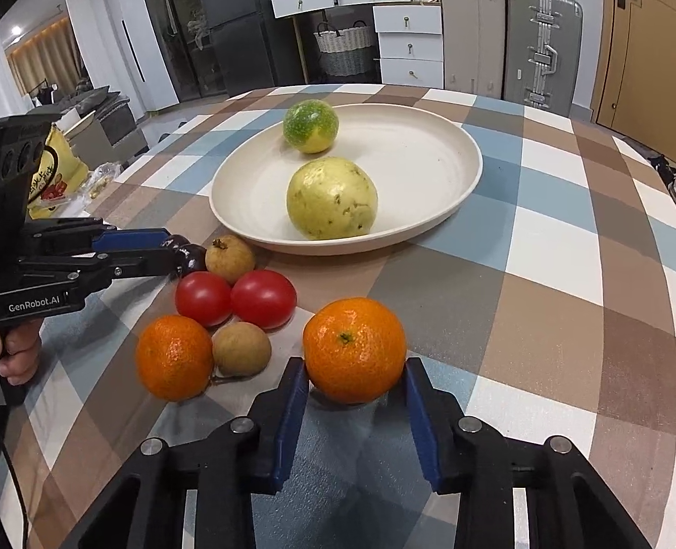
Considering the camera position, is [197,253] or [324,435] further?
[197,253]

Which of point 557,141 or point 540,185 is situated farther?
point 557,141

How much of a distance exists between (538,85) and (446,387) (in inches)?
63.39

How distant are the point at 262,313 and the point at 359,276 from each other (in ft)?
0.191

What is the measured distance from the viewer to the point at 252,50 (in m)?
1.625

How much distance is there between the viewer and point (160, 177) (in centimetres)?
32.2

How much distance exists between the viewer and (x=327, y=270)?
178 mm

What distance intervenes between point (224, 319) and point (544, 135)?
0.349m

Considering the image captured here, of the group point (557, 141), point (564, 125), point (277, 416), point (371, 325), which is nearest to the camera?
point (277, 416)

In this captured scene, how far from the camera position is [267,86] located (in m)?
1.816

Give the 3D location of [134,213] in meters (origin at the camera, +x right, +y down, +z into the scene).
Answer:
(-0.220, -0.069, 0.279)

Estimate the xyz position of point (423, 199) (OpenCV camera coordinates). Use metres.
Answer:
(0.057, -0.051, 0.202)

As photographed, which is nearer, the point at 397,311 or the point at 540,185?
the point at 397,311

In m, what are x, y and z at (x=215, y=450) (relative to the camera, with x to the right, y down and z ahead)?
(-0.031, 0.043, 0.063)

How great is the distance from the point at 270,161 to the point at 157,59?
3245 millimetres

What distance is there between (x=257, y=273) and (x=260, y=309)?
19 millimetres

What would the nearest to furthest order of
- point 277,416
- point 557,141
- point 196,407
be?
1. point 277,416
2. point 196,407
3. point 557,141

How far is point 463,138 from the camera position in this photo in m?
0.211

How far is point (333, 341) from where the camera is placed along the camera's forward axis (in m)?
0.111

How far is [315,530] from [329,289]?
12.1 centimetres

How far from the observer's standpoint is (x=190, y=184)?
0.287m

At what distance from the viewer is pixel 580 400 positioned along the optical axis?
4.00 inches

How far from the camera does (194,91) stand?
2.331 meters
